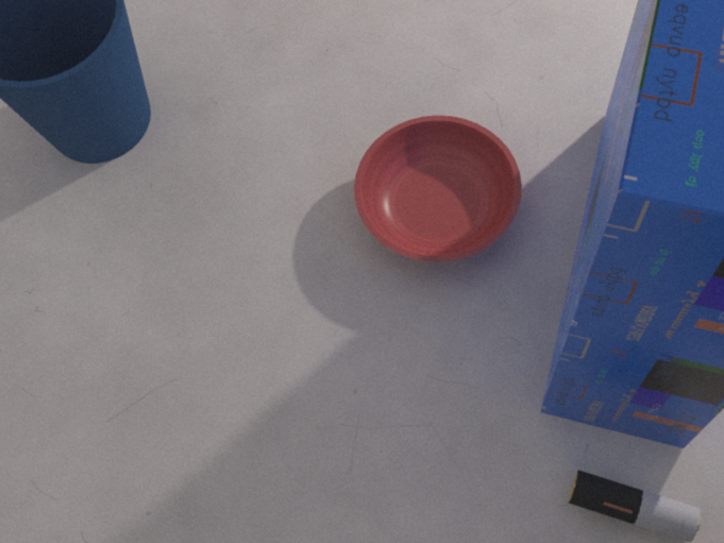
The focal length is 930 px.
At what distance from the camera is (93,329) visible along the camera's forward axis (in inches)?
17.24

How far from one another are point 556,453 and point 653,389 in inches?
2.81

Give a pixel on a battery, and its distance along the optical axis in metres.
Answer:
[635, 506], 0.372 metres

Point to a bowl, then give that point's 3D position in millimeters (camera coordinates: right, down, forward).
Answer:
[437, 188], at (36, -40, 449)

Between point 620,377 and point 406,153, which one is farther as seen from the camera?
point 406,153

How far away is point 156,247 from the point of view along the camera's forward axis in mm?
453

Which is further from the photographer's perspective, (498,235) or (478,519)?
(498,235)

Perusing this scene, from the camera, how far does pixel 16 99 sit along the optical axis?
409mm

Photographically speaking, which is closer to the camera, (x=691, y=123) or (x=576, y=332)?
(x=691, y=123)

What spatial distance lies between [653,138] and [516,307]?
202 millimetres

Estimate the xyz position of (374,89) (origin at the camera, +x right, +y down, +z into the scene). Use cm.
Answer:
(0.7, -9.4, 48.0)

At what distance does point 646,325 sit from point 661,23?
9.4cm

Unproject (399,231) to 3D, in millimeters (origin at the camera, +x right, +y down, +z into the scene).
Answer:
(18, -19, 440)

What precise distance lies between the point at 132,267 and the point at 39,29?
0.125 meters

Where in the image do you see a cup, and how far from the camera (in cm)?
[50,37], 46.4 cm

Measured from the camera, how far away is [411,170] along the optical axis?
454mm

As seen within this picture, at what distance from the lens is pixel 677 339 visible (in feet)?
0.960

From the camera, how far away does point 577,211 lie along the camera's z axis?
1.453 feet

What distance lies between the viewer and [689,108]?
0.763 ft

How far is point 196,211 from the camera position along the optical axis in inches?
18.08
